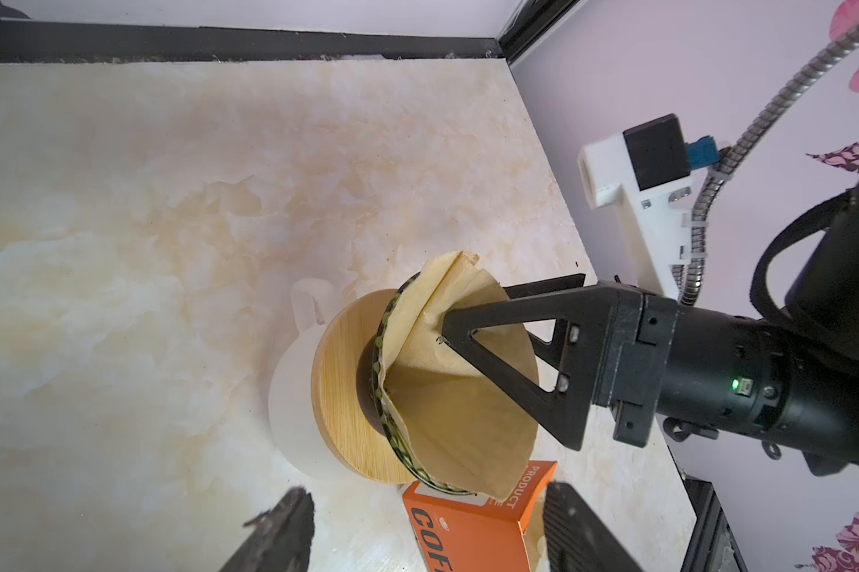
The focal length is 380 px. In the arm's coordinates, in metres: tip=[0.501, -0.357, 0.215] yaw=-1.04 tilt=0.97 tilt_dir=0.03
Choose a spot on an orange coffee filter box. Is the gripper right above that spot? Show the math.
Orange coffee filter box: at (479, 547)
Where the gripper would land: (248, 469)
Error right in the picture ≈ 0.135 m
Error up in the picture ≈ -0.047 m
Picture right, in the arm's axes = (cos(yaw), sin(yaw)) = (cos(-1.04), sin(-1.04)) = (0.506, -0.862)
Picture up, in the arm's axes = (-sin(yaw), cos(yaw)) = (0.862, 0.506)
Move = error right × picture right + error up × picture up = 0.135 × (0.506, -0.862) + (-0.047) × (0.862, 0.506) = (0.028, -0.140) m
Target = tip + move = (0.501, -0.357) + (0.028, -0.140) = (0.529, -0.497) m
Distance to move = √(0.028² + (-0.140)²) = 0.143 m
Lined up (within 0.02 m)? 0.143 ≥ 0.02, so no
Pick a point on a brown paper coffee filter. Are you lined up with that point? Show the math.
Brown paper coffee filter: at (467, 431)
Where the gripper would land: (248, 469)
Error right in the picture ≈ 0.072 m
Error up in the picture ≈ 0.019 m
Picture right, in the arm's axes = (cos(yaw), sin(yaw)) = (cos(-1.04), sin(-1.04)) = (0.506, -0.862)
Picture up, in the arm's axes = (-sin(yaw), cos(yaw)) = (0.862, 0.506)
Move = error right × picture right + error up × picture up = 0.072 × (0.506, -0.862) + 0.019 × (0.862, 0.506) = (0.053, -0.052) m
Target = tip + move = (0.501, -0.357) + (0.053, -0.052) = (0.554, -0.409) m
Distance to move = √(0.053² + (-0.052)²) = 0.074 m
Lined up (within 0.02 m)? 0.074 ≥ 0.02, so no
